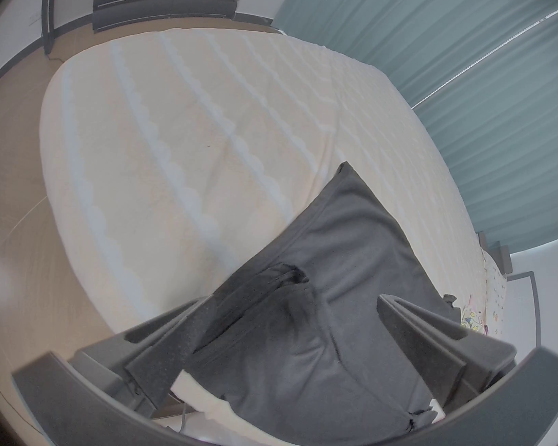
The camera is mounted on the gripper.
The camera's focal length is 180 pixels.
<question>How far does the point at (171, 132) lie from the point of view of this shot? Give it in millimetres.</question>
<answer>Roughly 150 millimetres.</answer>
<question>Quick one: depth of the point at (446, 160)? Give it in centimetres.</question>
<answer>Roughly 100.3 centimetres.</answer>
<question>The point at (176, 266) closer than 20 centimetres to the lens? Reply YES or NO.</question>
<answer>YES.</answer>
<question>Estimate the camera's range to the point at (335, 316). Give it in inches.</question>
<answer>Roughly 6.7 inches.</answer>
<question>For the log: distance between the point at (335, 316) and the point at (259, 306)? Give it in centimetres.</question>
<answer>Roughly 8.6 centimetres.</answer>
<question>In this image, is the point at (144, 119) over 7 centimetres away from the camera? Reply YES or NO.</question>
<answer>YES.</answer>
